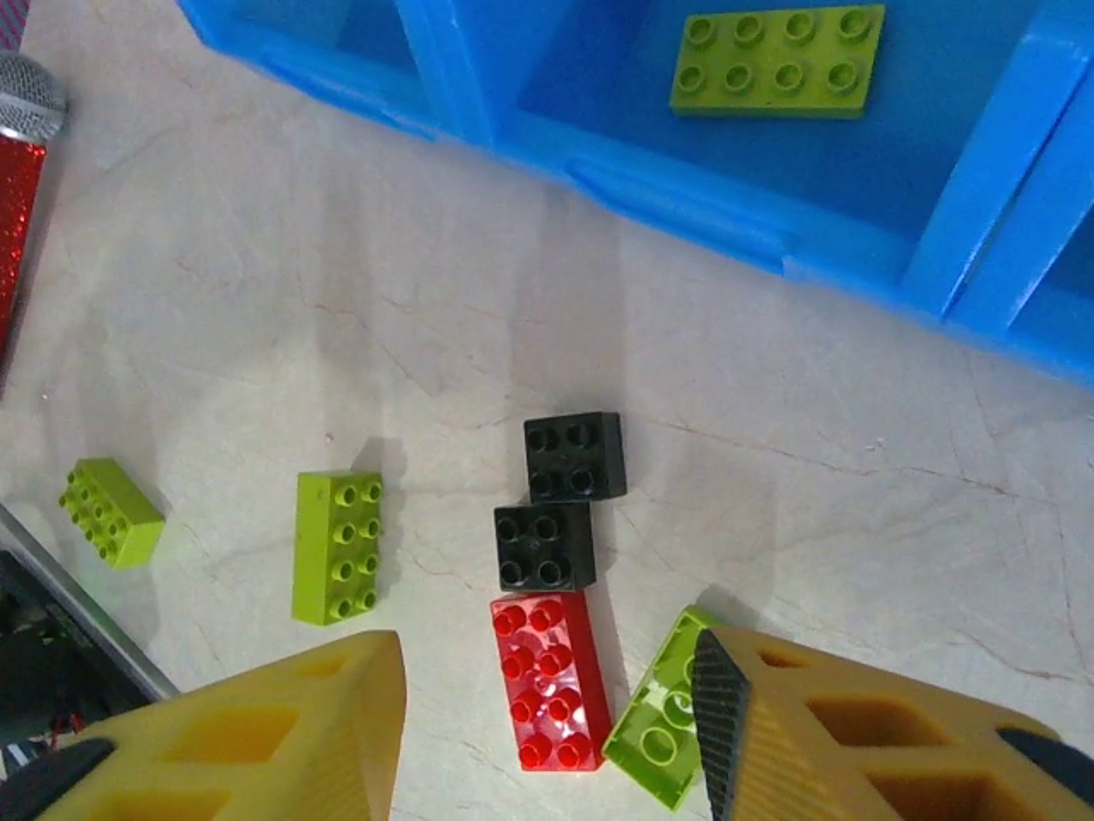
<question>Which direction should a lid resting on the red rectangular plastic brick @ (556,696) be shifted in the image to cover the green brick @ (792,60) instead, right or left?</question>
<answer>right</answer>
<question>If an outpainting tool extended the scene outward past the green brick @ (792,60), away from the red rectangular plastic brick @ (556,696), which border would grow, right or left?</question>
<answer>right</answer>
